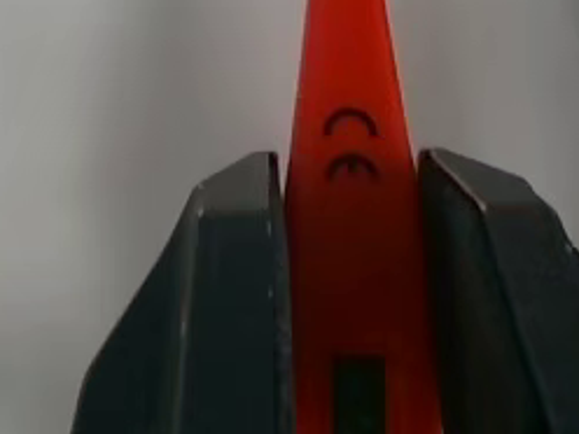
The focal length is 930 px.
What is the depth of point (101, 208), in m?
0.114
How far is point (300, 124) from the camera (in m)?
0.096
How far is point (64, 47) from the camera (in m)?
0.123
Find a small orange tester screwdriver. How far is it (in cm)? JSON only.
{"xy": [346, 40], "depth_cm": 10.0}
